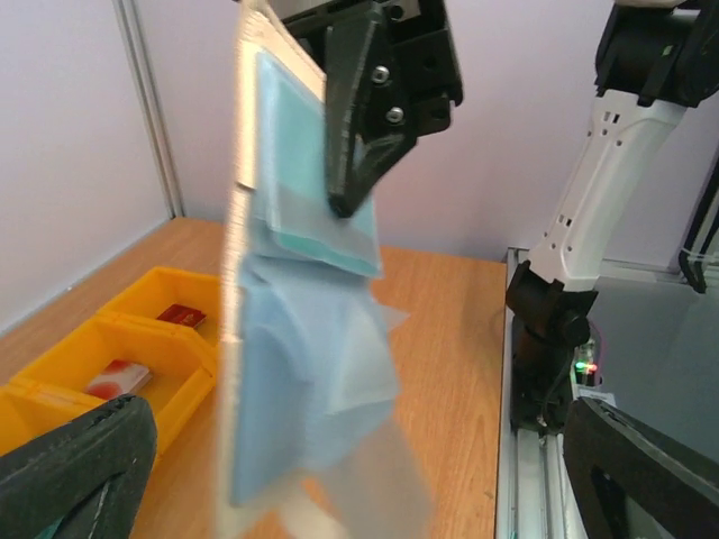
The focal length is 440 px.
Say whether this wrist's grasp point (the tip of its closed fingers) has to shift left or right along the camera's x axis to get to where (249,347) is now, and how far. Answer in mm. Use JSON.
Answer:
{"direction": "left", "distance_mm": 30}

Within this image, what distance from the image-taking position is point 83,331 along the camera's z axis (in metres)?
0.528

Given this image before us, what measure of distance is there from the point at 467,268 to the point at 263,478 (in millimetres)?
686

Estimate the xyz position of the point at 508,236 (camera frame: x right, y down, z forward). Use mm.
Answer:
(280, -55, 806)

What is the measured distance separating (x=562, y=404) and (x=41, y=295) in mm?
798

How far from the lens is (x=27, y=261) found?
69.1cm

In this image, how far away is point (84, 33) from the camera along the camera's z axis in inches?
28.59

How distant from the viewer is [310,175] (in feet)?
0.492

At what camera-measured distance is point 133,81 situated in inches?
32.98

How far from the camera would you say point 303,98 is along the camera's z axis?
5.94 inches

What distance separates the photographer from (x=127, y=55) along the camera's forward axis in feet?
2.669

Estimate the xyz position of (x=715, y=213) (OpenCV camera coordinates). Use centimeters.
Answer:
(55.7, -8.1, 67.5)

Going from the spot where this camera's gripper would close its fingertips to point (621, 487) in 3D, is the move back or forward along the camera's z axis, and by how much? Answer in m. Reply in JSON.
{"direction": "back", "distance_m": 0.020}

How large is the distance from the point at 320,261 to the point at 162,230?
0.857 m

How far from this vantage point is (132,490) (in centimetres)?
8.6

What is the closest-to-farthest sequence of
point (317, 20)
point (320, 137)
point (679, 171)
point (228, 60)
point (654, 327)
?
1. point (320, 137)
2. point (317, 20)
3. point (654, 327)
4. point (679, 171)
5. point (228, 60)

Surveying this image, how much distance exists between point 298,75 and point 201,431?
456 millimetres

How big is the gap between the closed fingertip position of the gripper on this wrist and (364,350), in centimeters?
6.6

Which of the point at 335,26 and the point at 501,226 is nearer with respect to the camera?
the point at 335,26

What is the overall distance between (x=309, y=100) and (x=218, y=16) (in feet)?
2.434

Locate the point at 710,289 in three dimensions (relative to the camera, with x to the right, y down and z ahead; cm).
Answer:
(57.7, 3.7, 70.8)

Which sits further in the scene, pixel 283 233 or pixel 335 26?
pixel 335 26

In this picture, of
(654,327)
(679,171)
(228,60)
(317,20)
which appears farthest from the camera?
(228,60)

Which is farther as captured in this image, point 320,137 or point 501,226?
point 501,226

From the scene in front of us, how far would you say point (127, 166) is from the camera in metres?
0.857

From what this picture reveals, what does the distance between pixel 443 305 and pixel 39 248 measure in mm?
655

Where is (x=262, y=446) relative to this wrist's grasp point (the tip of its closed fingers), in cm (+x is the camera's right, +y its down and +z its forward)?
(-2.8, 1.9, 3.3)
